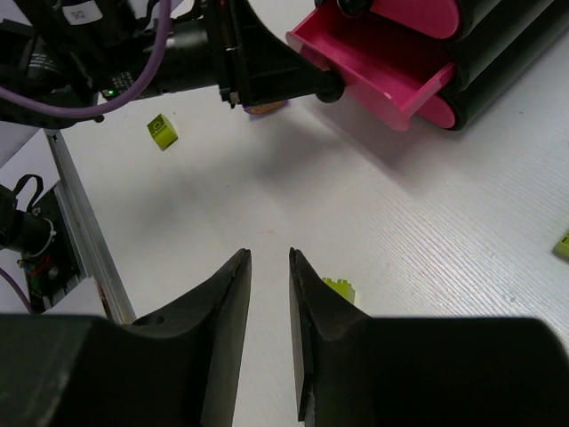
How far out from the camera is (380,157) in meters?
0.395

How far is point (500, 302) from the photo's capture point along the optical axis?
0.297m

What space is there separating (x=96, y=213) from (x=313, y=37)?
42.9 centimetres

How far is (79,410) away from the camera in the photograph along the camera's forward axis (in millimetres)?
35

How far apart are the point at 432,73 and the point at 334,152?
0.140m

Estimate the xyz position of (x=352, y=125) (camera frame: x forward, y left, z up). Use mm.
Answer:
(426, -83, 114)

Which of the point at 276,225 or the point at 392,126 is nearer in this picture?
the point at 392,126

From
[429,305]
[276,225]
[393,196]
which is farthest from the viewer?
[276,225]

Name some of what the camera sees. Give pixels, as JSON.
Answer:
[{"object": "lime lego", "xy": [338, 286]}]

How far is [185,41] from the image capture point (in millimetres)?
289

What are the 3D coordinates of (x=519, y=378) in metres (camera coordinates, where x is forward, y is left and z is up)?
(0.030, -0.021, -0.014)

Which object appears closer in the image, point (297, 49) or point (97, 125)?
point (297, 49)

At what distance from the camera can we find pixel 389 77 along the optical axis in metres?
0.339

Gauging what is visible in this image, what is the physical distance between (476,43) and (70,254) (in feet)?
1.955

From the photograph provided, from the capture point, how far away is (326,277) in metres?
0.368

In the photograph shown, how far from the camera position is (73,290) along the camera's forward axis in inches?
20.30

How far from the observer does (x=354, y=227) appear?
0.376 metres

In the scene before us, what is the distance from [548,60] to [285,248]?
1.113 ft
